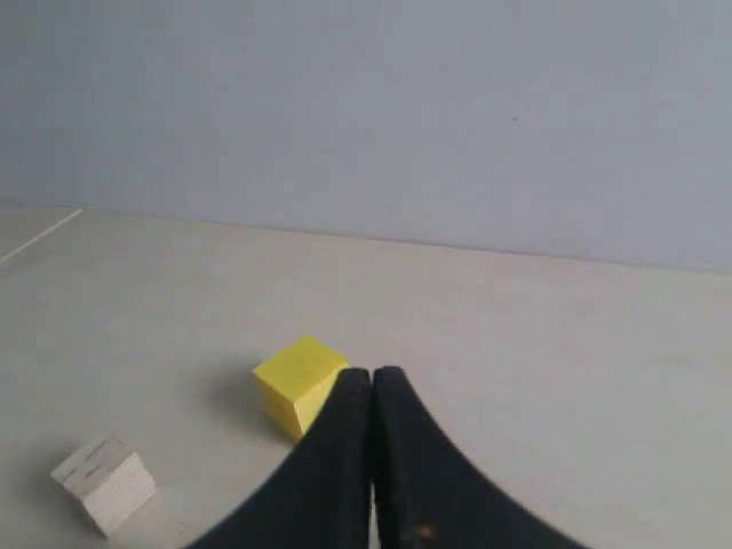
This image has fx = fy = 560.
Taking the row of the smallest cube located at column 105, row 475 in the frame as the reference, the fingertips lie above it.
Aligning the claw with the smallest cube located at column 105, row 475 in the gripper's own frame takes 19.6 centimeters left and 23.8 centimeters down.
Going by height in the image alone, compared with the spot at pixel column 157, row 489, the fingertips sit higher.
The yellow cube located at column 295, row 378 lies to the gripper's left.
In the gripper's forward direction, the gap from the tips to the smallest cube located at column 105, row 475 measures 25.0 centimeters.
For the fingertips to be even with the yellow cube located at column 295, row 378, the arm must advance 30.0 centimeters.
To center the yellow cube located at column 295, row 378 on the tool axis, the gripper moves 5.4 centimeters left and 18.6 centimeters down.
